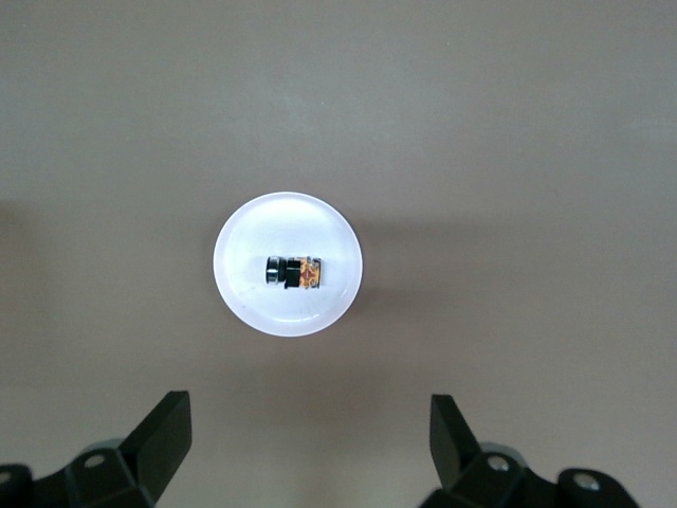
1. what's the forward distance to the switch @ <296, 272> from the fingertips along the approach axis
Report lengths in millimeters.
The switch @ <296, 272>: 339 millimeters.
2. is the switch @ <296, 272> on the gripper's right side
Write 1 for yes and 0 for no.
0
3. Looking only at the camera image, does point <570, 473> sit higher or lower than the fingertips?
Point <570, 473> is lower in the camera image.
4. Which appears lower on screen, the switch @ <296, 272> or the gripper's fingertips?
In the 2D image, the gripper's fingertips appear lower than the switch @ <296, 272>.
